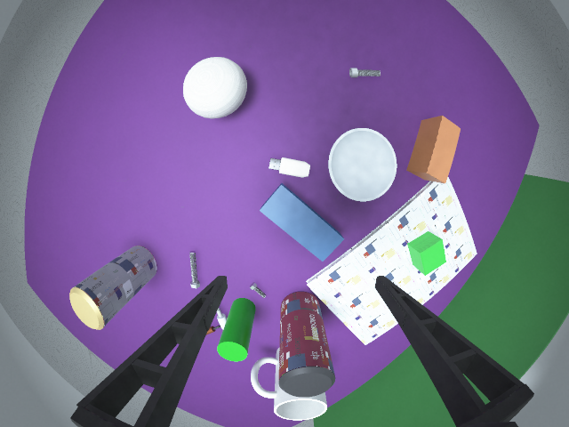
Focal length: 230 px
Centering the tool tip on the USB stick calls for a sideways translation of 0.5 cm left.
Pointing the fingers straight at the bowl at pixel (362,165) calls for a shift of 7.9 cm right and 6.5 cm up.
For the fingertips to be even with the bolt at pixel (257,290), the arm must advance 14.6 cm.
